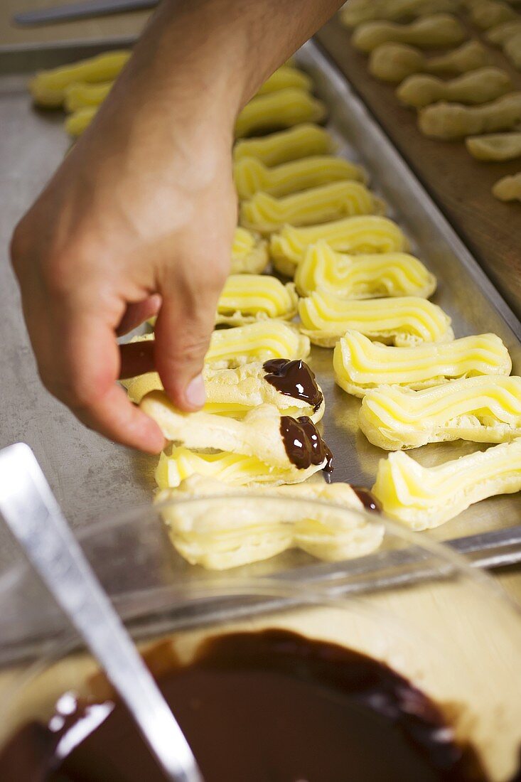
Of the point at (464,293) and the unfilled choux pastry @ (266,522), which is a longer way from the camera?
the point at (464,293)
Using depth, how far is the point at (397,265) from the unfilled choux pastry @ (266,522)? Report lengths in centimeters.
33.0 centimeters
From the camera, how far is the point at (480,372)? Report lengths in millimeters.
819 millimeters
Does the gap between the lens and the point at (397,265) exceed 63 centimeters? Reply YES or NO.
YES
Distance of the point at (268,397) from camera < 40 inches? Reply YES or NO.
YES
